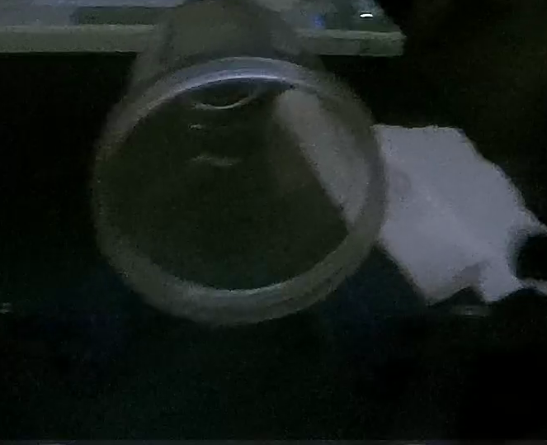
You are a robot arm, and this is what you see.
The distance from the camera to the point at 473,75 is 44.6 centimetres.
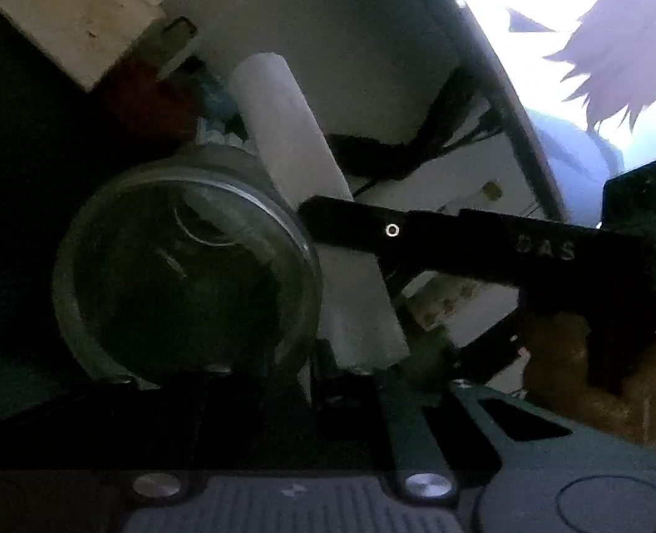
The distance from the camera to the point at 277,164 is 19.3 centimetres.
